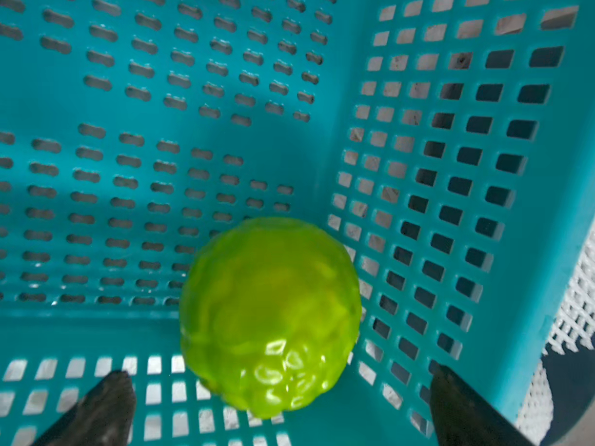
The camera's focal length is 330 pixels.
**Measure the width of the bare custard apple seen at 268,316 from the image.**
approx. 6.6 cm

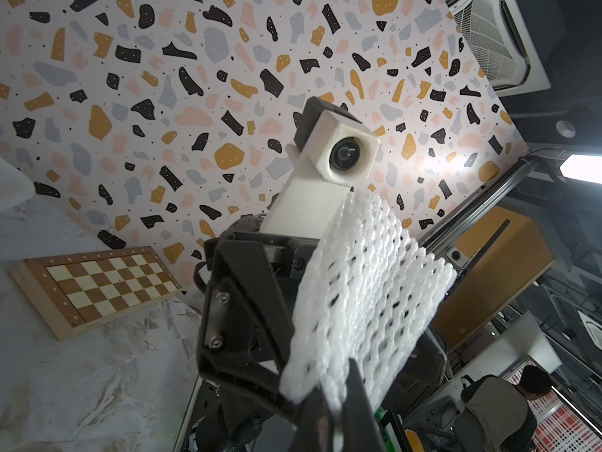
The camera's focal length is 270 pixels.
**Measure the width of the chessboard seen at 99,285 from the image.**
approx. 12.7 cm

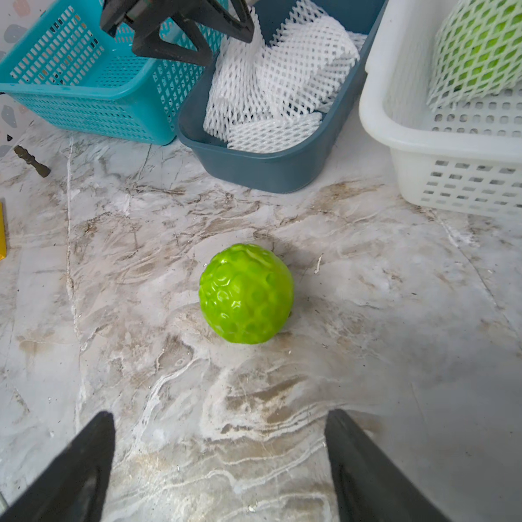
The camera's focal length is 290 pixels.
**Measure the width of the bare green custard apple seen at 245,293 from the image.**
approx. 7.0 cm

